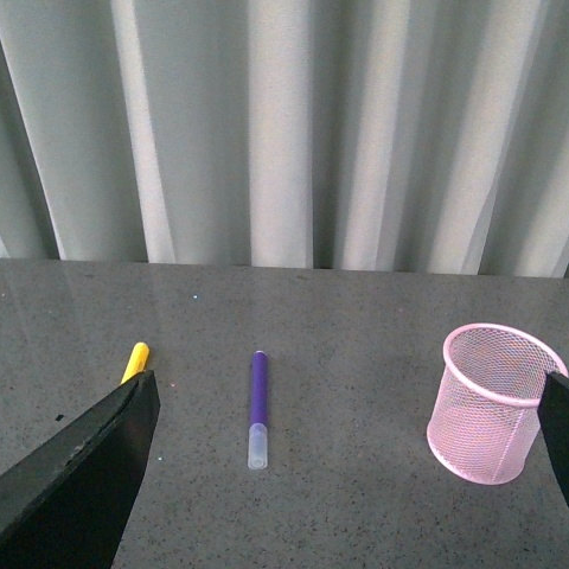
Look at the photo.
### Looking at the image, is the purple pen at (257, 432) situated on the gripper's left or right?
left

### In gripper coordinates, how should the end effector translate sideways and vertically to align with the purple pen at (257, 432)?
left 0.045 m, down 0.231 m

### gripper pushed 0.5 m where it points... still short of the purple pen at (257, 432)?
nope

